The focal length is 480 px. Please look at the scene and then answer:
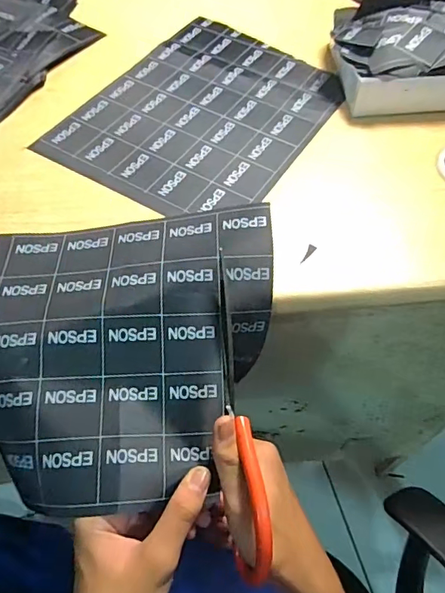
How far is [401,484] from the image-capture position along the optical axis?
0.97 meters

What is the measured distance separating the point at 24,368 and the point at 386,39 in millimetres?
421

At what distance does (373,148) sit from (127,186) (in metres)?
0.23

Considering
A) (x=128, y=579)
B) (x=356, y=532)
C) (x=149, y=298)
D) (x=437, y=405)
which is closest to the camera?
(x=128, y=579)

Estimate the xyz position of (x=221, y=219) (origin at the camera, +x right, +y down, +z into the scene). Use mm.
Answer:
(-1, -56, 351)

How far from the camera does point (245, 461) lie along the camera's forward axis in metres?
0.29

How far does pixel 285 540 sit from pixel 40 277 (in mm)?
247

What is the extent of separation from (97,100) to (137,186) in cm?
12.8

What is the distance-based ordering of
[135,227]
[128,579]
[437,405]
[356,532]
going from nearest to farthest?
[128,579] → [135,227] → [437,405] → [356,532]

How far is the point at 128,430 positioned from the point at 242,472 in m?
0.08

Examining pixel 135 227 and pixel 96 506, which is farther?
pixel 135 227

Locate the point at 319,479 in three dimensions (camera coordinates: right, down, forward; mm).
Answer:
(207, 391, 996)

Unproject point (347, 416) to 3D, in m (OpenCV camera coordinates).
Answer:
(0.179, 0.171, 0.668)

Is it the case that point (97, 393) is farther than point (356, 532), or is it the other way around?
point (356, 532)

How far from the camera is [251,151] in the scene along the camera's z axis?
432mm

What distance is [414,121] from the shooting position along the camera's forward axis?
45.3 cm

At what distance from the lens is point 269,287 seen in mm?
336

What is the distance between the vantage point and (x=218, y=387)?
320 millimetres

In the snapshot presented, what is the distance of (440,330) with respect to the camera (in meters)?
0.47

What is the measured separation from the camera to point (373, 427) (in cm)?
70.1

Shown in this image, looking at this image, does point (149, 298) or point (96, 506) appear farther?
point (149, 298)

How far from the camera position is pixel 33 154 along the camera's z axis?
0.43m

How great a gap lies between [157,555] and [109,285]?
17.6 centimetres
